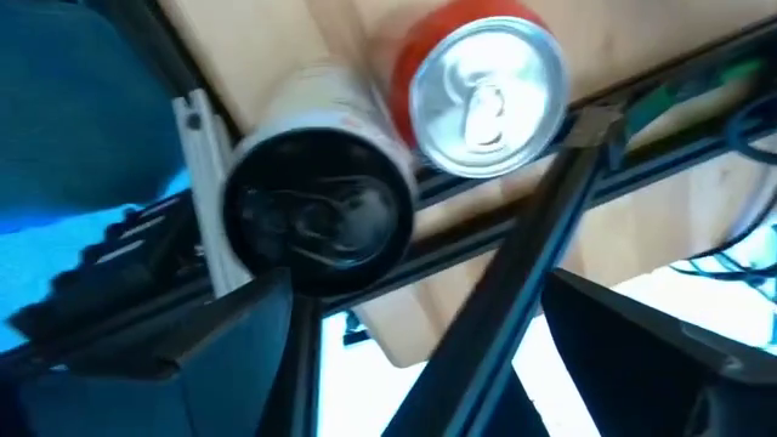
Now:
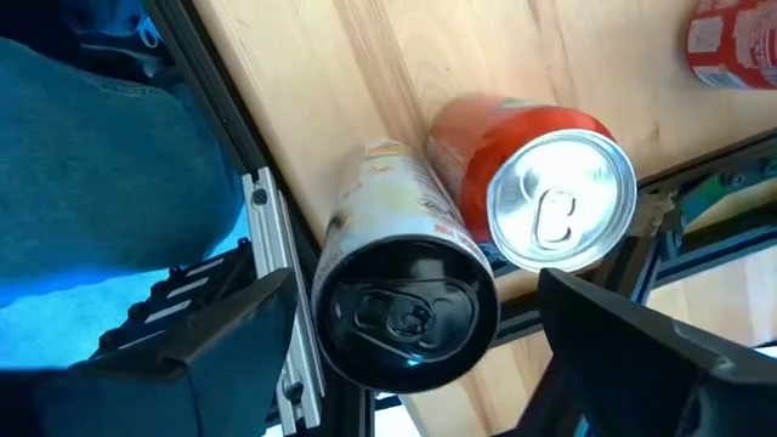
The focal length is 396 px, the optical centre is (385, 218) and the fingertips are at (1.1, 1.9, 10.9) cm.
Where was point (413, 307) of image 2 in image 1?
[325, 209]
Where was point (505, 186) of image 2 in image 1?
[430, 85]
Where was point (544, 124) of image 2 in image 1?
[470, 12]
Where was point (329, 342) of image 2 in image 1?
[241, 246]
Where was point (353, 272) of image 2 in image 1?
[258, 174]
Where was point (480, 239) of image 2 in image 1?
[411, 146]
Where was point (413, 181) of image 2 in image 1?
[338, 86]
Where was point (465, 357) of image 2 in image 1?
[385, 258]
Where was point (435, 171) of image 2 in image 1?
[376, 87]
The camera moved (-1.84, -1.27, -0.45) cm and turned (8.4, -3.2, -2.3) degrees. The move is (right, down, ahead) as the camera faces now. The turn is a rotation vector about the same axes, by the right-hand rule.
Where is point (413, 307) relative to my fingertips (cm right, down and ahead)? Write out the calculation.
Same point in image 1: (325, 209)
Lens distortion: small
Without the rotation = (325, 209) rotated by (-8.4, 3.2, 2.3) degrees = (346, 265)
Disparity in x = 346 - 413 = -67 px
Pixels from centre = 346 - 385 = -39 px
Depth = (focal length * move right - pixels from centre * move ahead) / disparity = (396 * (-1.84) - (-39) * (-0.45)) / (-67) = (-728.64 - 17.55) / (-67) = -746.19 / (-67) = 11.1 cm
Right of the camera = (x - centre x) * depth / focal length = (413 - 385) * 11.1 / 396 = 0.8 cm
Down from the camera = (y - centre y) * depth / focal length = (307 - 218) * 11.1 / 396 = 2.5 cm
From the fingertips = (right, down, depth) - fingertips = (0.8, 2.5, 11.1) - (1.1, 1.9, 10.9) = (-0.3, 0.6, 0.2) cm
Is that point where the fingertips would close? yes
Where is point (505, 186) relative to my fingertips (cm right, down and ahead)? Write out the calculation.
Same point in image 1: (430, 85)
Lens distortion: small
Without the rotation = (430, 85) rotated by (-8.4, 3.2, 2.3) degrees = (455, 148)
Disparity in x = 455 - 505 = -50 px
Pixels from centre = 455 - 385 = 70 px
Depth = (focal length * move right - pixels from centre * move ahead) / disparity = (396 * (-1.84) - 70 * (-0.45)) / (-50) = (-728.64 - (-31.5)) / (-50) = -697.14 / (-50) = 13.9 cm
Right of the camera = (x - centre x) * depth / focal length = (505 - 385) * 13.9 / 396 = 4.2 cm
Down from the camera = (y - centre y) * depth / focal length = (186 - 218) * 13.9 / 396 = -1.1 cm
From the fingertips = (right, down, depth) - fingertips = (4.2, -1.1, 13.9) - (1.1, 1.9, 10.9) = (3.1, -3.0, 3.0) cm
Is that point where the fingertips would close? no
